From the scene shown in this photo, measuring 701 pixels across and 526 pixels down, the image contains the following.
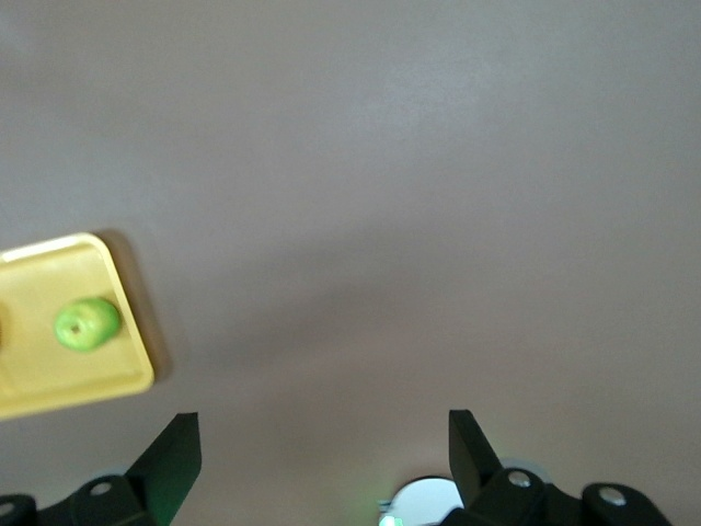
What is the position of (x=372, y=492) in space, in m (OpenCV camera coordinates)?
(0.034, 0.394, 0.729)

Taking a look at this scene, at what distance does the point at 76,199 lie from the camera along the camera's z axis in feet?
2.082

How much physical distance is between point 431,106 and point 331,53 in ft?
0.496

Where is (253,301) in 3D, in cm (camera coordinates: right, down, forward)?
(-15.4, 5.7, 65.7)

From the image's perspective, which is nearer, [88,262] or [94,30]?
[94,30]

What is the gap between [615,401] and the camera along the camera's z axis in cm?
66.0

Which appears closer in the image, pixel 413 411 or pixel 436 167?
pixel 436 167

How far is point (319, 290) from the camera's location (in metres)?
0.646

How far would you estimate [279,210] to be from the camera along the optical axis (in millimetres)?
620

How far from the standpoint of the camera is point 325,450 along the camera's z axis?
28.10 inches

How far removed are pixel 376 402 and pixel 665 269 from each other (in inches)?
18.62

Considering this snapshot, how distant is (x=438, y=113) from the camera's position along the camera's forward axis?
0.573 metres

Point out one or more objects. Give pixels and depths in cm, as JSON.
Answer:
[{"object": "apple", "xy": [89, 324], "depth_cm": 61.0}, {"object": "tray", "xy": [44, 285], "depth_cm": 66.9}]

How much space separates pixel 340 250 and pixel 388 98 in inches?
8.75

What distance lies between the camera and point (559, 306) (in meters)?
0.628

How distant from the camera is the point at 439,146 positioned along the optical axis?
0.583 metres

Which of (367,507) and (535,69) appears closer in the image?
(535,69)

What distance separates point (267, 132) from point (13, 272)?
0.469m
